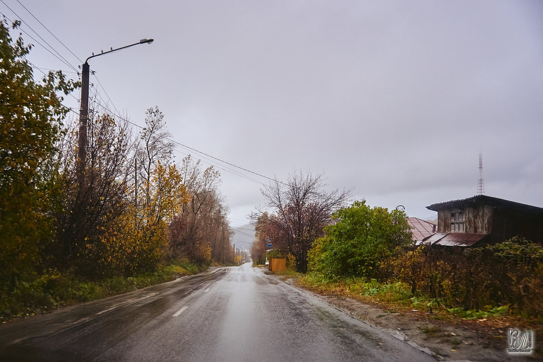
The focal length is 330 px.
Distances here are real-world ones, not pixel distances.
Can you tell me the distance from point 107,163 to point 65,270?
430cm

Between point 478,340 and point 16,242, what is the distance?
34.0 ft

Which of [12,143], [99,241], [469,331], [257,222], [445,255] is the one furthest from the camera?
[257,222]

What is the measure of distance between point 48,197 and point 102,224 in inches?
193

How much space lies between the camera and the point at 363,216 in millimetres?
15836

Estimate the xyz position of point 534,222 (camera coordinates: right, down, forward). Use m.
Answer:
(15.85, 2.50, 20.02)

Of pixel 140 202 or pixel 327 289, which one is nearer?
pixel 327 289

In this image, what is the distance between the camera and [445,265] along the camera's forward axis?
9.10m

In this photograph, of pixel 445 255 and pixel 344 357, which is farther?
pixel 445 255

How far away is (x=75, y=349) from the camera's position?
17.0 feet

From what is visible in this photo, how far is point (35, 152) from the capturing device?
314 inches

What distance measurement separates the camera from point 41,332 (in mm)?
6395

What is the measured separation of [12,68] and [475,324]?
10820mm

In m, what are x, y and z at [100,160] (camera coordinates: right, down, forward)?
(-6.92, -0.82, 13.43)

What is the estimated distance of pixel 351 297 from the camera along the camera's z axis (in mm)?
12031

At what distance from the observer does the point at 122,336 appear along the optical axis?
5965mm

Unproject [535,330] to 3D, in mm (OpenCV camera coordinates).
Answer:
(4414, 2497, 5555)

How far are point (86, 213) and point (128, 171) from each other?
2889mm

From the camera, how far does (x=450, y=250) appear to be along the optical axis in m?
19.9

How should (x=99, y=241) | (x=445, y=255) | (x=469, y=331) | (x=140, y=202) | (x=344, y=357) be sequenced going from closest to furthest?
(x=344, y=357)
(x=469, y=331)
(x=445, y=255)
(x=99, y=241)
(x=140, y=202)

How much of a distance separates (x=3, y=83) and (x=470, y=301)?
444 inches

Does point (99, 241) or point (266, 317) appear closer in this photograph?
point (266, 317)

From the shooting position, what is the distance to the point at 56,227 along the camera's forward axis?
39.4 feet
